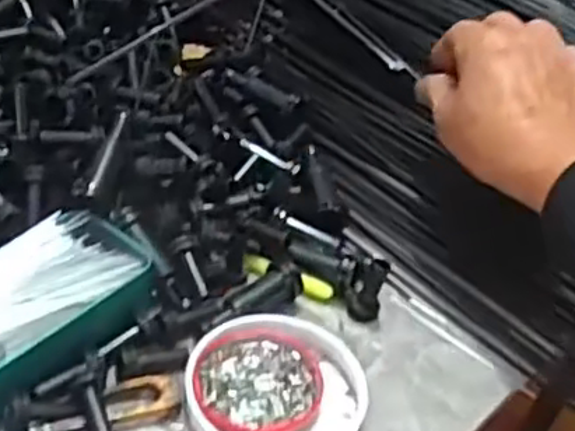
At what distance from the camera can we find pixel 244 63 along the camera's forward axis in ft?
2.063

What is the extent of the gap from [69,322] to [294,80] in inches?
11.71

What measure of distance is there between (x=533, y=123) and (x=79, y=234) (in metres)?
0.248

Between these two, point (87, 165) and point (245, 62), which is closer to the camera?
point (87, 165)

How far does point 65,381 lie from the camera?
401 mm

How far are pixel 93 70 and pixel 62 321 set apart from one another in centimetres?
19.7

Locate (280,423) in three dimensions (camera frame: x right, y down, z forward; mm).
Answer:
(-4, 102, 413)

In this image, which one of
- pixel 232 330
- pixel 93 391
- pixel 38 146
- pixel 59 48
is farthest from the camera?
pixel 59 48

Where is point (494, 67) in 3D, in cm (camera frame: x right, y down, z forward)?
(11.0, -7.9, 46.7)

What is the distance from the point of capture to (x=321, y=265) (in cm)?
50.1

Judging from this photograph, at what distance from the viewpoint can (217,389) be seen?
427 millimetres

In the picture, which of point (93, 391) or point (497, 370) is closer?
point (93, 391)

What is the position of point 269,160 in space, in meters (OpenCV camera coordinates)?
(-0.012, -0.036, 0.559)

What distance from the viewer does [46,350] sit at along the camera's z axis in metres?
0.404

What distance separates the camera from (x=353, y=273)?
490 millimetres

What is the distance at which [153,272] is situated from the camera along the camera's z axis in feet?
1.519

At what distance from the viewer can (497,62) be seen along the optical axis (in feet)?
1.536

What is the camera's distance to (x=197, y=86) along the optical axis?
1.922 ft

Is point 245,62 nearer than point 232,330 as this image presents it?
No

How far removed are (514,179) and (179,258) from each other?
0.184 m

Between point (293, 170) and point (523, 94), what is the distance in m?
0.157

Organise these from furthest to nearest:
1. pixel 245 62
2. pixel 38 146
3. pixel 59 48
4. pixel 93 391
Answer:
1. pixel 245 62
2. pixel 59 48
3. pixel 38 146
4. pixel 93 391

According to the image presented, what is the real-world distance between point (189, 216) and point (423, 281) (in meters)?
0.146
